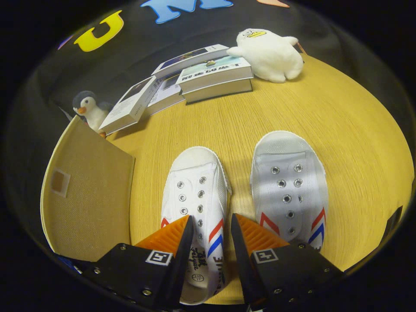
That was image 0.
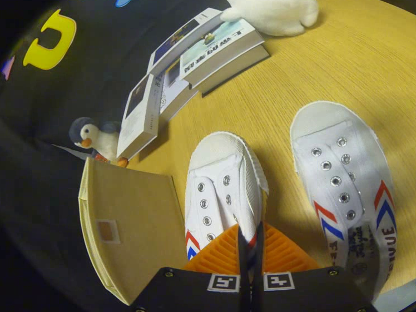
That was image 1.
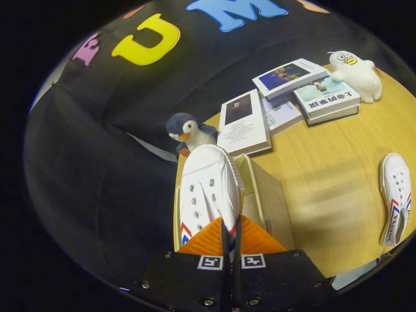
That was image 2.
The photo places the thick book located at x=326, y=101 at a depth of 233mm.
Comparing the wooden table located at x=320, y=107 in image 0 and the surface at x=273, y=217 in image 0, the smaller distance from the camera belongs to the surface at x=273, y=217 in image 0.
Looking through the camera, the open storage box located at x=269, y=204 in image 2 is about 184mm away.
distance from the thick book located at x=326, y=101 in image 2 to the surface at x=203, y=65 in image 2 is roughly 542mm
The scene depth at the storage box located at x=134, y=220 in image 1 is 241mm.
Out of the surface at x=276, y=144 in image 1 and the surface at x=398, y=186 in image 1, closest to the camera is the surface at x=398, y=186 in image 1.
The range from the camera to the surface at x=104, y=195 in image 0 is 185mm.
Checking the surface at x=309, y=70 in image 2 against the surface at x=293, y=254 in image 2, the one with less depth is the surface at x=293, y=254 in image 2.
